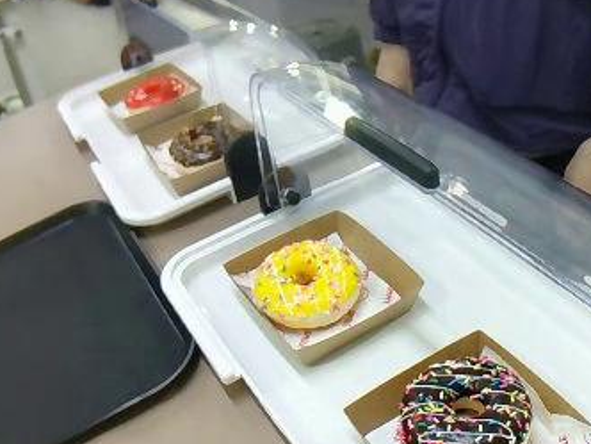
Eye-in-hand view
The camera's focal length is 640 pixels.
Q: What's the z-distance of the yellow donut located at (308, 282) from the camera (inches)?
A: 22.0 in
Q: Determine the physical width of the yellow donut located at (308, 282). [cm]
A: 9.4 cm
